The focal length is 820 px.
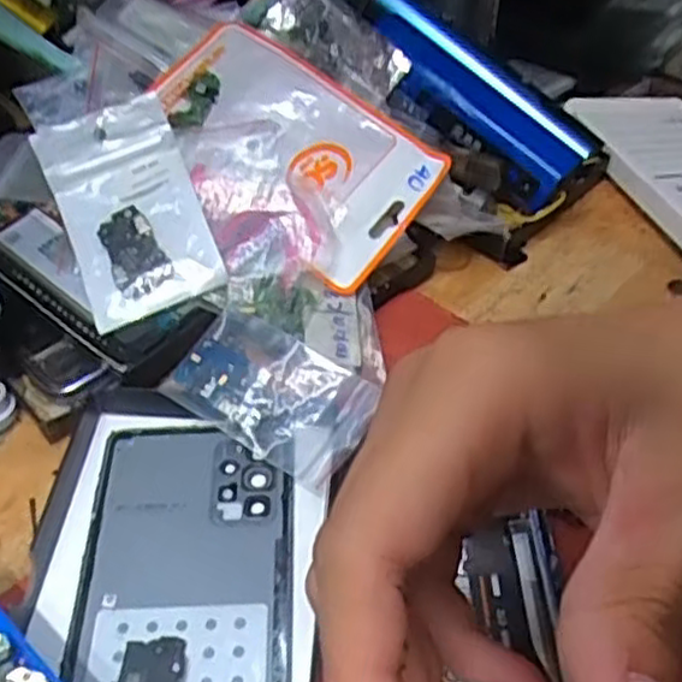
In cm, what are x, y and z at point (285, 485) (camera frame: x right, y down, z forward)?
(-2.1, 5.5, 31.1)

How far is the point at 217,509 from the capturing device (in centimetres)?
30.9

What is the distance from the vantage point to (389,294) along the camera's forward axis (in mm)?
386

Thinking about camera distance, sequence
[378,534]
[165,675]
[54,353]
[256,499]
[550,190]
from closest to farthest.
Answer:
[378,534] < [165,675] < [256,499] < [54,353] < [550,190]

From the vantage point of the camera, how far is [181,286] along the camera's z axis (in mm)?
344

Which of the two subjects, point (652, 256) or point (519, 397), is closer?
point (519, 397)

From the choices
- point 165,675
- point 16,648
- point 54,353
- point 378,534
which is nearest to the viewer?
point 378,534

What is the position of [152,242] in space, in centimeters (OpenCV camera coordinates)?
(-8.0, -4.2, 34.9)

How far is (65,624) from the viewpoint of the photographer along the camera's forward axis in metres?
0.277

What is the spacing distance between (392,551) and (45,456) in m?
0.218

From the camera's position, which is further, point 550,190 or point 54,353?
point 550,190

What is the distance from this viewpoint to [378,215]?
0.377m

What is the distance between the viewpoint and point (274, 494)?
0.311 m

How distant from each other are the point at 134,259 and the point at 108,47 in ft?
0.380

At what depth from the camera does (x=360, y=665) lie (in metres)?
0.151

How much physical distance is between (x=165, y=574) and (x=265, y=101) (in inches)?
8.49

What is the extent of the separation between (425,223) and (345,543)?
248 millimetres

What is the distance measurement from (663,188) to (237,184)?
0.221 m

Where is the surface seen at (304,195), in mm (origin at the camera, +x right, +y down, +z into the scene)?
(-16, -65, 367)

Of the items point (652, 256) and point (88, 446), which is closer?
point (88, 446)

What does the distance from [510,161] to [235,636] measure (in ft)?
0.863

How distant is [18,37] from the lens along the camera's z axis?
1.354 feet

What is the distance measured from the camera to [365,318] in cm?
36.3
